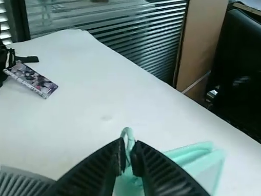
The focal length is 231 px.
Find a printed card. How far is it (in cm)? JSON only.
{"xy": [31, 79], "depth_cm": 51.7}
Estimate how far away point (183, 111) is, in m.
0.539
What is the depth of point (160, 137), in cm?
46.7
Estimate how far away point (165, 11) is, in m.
1.177
